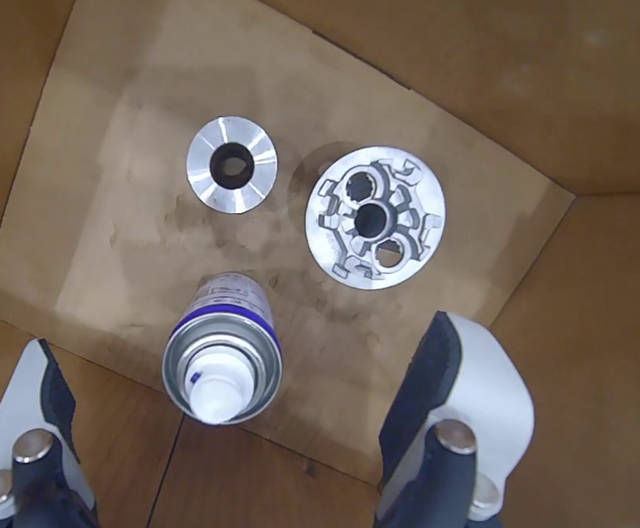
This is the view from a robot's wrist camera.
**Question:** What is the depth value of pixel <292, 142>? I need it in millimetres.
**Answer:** It's roughly 208 mm from the lens.

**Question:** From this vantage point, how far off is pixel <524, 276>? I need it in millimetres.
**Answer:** Looks like 243 mm.

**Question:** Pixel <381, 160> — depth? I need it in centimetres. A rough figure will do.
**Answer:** 16 cm, roughly.

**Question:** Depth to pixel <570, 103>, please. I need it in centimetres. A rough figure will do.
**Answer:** That's 16 cm.

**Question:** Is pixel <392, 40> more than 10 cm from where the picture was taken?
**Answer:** yes

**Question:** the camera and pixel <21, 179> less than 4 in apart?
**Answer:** no

